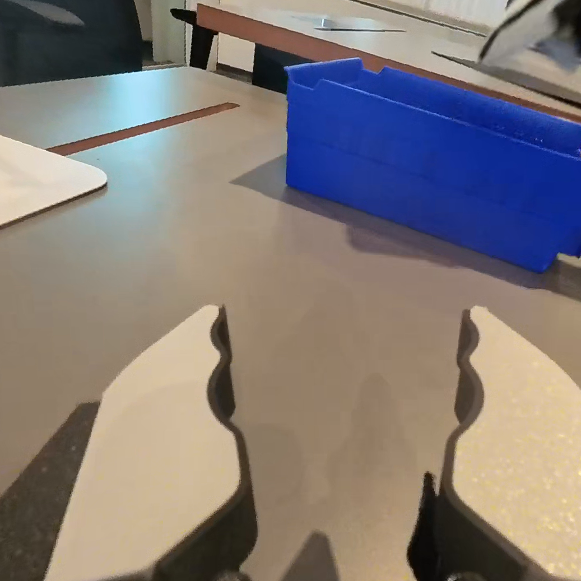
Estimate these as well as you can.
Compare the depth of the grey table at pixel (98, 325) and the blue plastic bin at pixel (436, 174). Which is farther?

the blue plastic bin

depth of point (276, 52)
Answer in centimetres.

92.2 centimetres

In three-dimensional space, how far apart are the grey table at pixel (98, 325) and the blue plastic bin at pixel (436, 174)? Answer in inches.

11.7 inches

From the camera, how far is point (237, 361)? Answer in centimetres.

24.6 centimetres

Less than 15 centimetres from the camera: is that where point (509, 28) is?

no

